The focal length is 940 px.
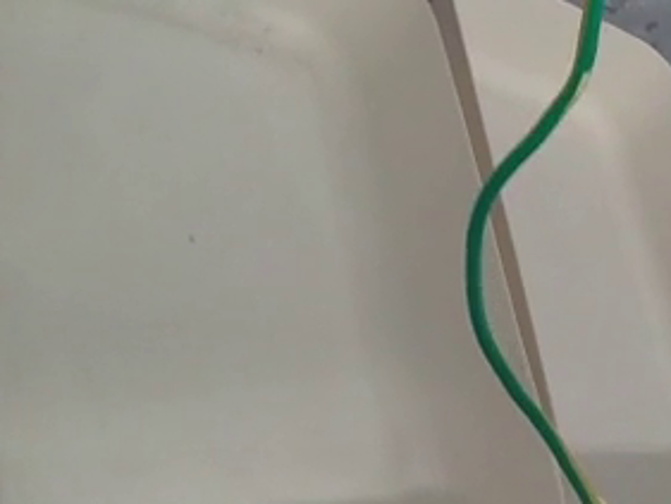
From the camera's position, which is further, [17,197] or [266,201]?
[266,201]

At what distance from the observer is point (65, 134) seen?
0.452 m

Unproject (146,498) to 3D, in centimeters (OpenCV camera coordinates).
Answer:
(-7.7, 10.1, 39.2)

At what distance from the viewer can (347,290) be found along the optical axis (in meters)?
0.510

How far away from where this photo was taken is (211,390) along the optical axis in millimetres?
433

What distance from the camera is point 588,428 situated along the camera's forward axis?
57.7 centimetres

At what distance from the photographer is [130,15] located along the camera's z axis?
20.08 inches

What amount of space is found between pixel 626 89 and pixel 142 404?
0.481 m

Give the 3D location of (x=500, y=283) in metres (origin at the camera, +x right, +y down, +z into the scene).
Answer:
(0.084, 0.016, 0.470)

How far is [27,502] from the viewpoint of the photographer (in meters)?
0.364

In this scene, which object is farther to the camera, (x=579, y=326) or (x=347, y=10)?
(x=579, y=326)

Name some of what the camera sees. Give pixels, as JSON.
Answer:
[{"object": "green-and-yellow cable", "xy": [476, 266]}]

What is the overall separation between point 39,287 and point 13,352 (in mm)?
32

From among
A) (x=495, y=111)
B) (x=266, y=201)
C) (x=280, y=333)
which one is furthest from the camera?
(x=495, y=111)

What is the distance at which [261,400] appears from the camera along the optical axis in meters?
0.446

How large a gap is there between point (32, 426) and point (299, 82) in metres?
0.267

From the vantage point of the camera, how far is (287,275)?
489mm

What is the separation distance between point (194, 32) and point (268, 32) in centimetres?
5.0
